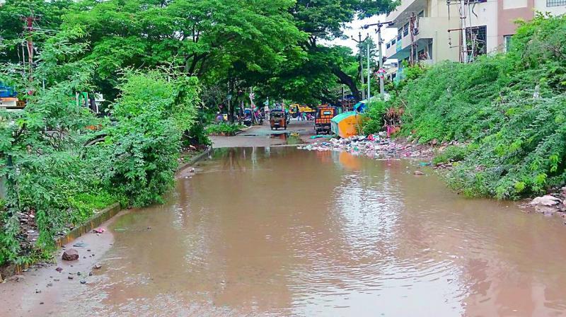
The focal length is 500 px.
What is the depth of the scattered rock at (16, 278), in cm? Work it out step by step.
Endpoints: (7, 280), (23, 279)
True size ~ 18.7 cm
Size in the image = sqrt((23 - 7)**2 + (280 - 279)**2) = 16 px
Depth = focal length * true size / size in the image = 500 * 18.7 / 16 = 584.4 cm
